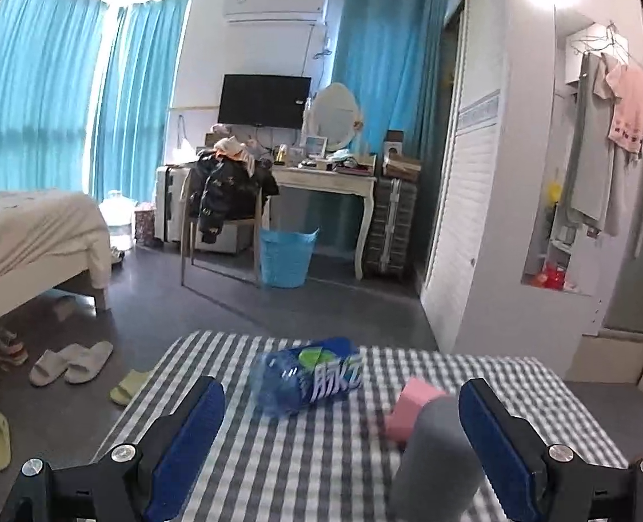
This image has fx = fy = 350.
The camera sees the blue bottle at pixel column 308, row 374 at a depth of 1 ft.
The camera sees the point at column 111, row 302 at a depth of 5 ft.
The camera sees the point at column 131, row 65 at a depth of 9 ft.
The camera sees the point at column 297, row 216 at a depth of 9 ft.
The camera sees the point at column 583, row 338 at a depth of 4 ft.
The camera sees the point at column 196, row 87 at a depth of 9 ft.
Checking the grey cup at pixel column 437, row 466 against the point at column 387, row 505, the one with less depth is the grey cup at pixel column 437, row 466.
